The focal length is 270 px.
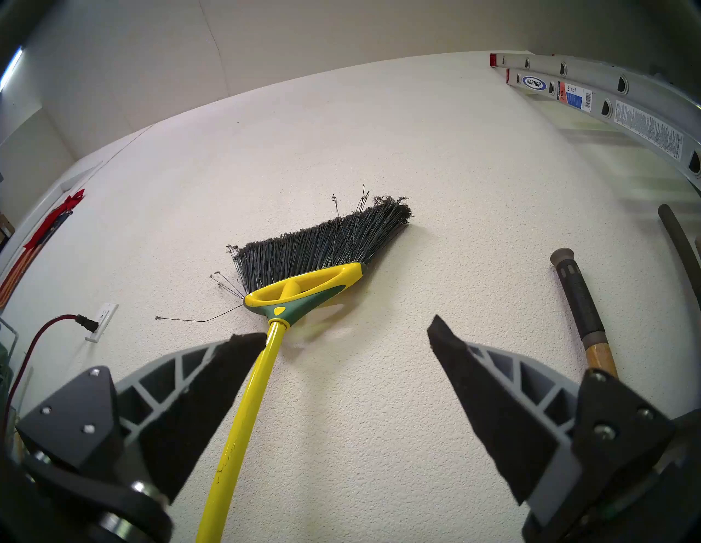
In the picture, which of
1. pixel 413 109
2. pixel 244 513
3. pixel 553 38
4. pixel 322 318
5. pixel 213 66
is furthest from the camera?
pixel 213 66

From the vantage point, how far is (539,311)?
1.285 feet

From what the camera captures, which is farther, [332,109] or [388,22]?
[388,22]

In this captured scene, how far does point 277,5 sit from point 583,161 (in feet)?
6.66

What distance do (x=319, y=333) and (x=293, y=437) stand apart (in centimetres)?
16.3

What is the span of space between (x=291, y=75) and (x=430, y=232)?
77.87 inches

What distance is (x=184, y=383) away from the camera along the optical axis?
6.9 centimetres

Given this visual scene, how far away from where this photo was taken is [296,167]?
87.6 cm

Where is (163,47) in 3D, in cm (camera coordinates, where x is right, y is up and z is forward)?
(-146.8, 175.3, 168.4)

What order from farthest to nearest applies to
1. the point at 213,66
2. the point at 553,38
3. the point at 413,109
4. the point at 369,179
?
the point at 213,66, the point at 553,38, the point at 413,109, the point at 369,179

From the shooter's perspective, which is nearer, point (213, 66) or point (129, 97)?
point (213, 66)

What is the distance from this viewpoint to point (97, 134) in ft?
7.75

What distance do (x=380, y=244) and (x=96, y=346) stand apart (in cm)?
72.0

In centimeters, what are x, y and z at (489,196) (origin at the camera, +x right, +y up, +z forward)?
(32.7, 16.1, 58.8)

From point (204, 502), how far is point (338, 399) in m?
0.24

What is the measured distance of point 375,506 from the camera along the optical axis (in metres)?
0.28

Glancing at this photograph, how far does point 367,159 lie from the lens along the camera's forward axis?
81.3 cm

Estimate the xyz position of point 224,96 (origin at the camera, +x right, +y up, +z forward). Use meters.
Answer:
(-1.011, 1.408, 2.018)

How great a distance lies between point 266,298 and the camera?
448 mm

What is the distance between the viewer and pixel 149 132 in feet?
6.82

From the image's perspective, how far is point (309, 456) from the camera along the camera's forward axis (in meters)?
0.33

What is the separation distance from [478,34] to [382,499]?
2.34m

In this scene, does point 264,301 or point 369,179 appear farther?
point 369,179
